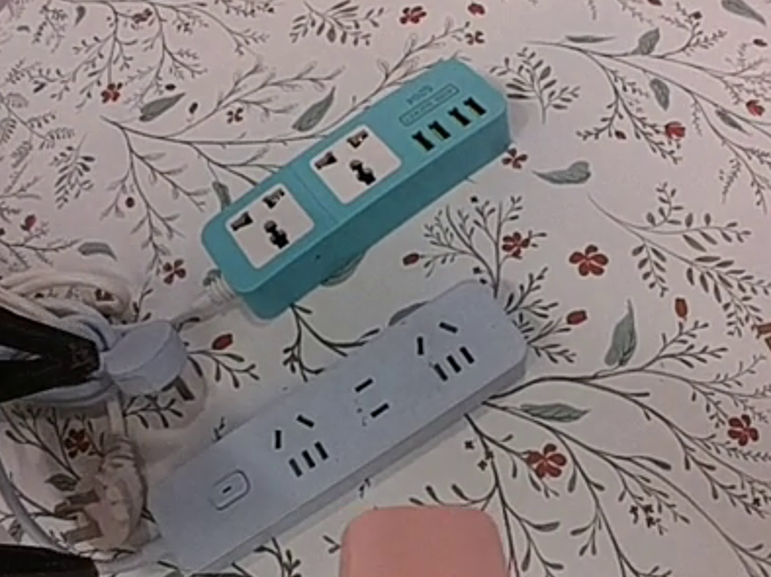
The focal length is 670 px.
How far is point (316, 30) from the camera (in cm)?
38.3
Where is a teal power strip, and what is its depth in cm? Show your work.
Position in the image: (388, 163)
Opposite edges: (326, 137), (393, 229)
Apparent size = √((393 − 326)² + (229 − 137)²) = 114 px
Actual size ≈ 5.6 cm
Depth = focal length × actual size / apparent size = 670 × 5.6 / 114 = 32.9 cm
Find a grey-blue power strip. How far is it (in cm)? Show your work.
Position in the image: (382, 401)
Opposite edges: (167, 542), (508, 317)
Apparent size = √((508 − 167)² + (542 − 317)²) = 409 px
Actual size ≈ 17.2 cm
Depth = focal length × actual size / apparent size = 670 × 17.2 / 409 = 28.2 cm
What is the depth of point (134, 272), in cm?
34.0
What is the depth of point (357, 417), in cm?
26.6
